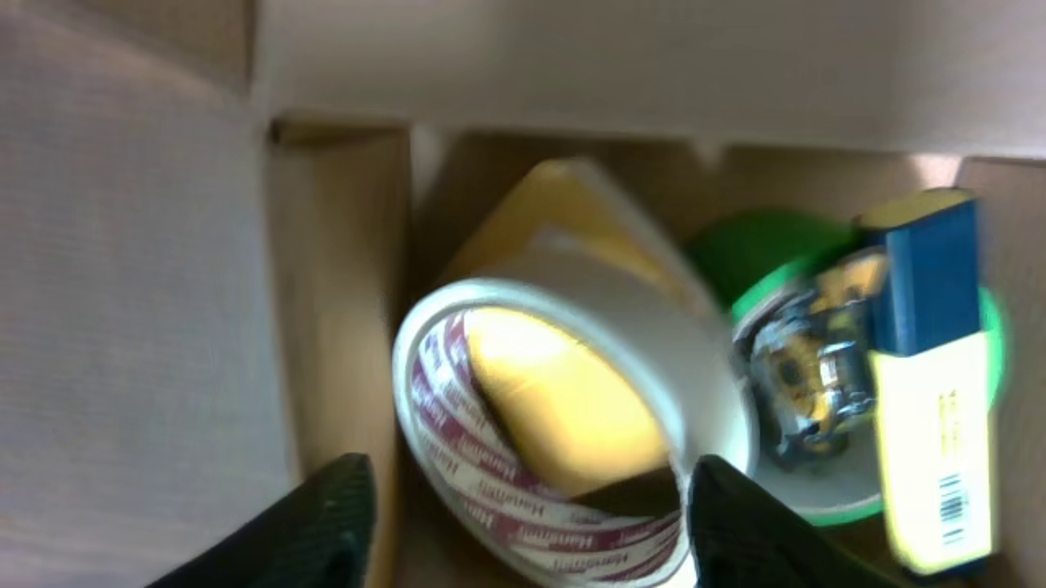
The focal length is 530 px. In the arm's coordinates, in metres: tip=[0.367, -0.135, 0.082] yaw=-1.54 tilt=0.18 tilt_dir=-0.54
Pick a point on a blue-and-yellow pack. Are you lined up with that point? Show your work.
Blue-and-yellow pack: pixel (935, 378)
Going straight down, the gripper lands at: (497, 313)
Gap right in the image ≈ 0.102 m
Gap up in the image ≈ 0.005 m, ignoring height (the point only appears below the landing spot because of the viewpoint)
Image right, in the arm's axes = (cos(yaw), sin(yaw)) = (cos(-1.54), sin(-1.54)) = (0.031, -1.000)
Image up, in the arm's axes = (-sin(yaw), cos(yaw)) = (1.000, 0.031)
Move = gap right * image right + gap up * image up = 0.102 * (0.031, -1.000) + 0.005 * (1.000, 0.031) = (0.008, -0.102) m
New position = tip + move = (0.367, -0.135) + (0.008, -0.102) = (0.375, -0.237) m
Length of the move = sqrt(0.008^2 + (-0.102)^2) = 0.102 m
Lined up (within 0.02 m)? 0.102 >= 0.02, so no
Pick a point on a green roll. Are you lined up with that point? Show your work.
Green roll: pixel (755, 263)
Going straight down, the gripper lands at: (497, 313)
Gap right in the image ≈ 0.067 m
Gap up in the image ≈ 0.027 m
Image right, in the arm's axes = (cos(yaw), sin(yaw)) = (cos(-1.54), sin(-1.54)) = (0.031, -1.000)
Image up, in the arm's axes = (-sin(yaw), cos(yaw)) = (1.000, 0.031)
Move = gap right * image right + gap up * image up = 0.067 * (0.031, -1.000) + 0.027 * (1.000, 0.031) = (0.029, -0.066) m
New position = tip + move = (0.367, -0.135) + (0.029, -0.066) = (0.396, -0.201) m
Length of the move = sqrt(0.029^2 + (-0.066)^2) = 0.072 m
Lined up (within 0.02 m)? 0.072 >= 0.02, so no
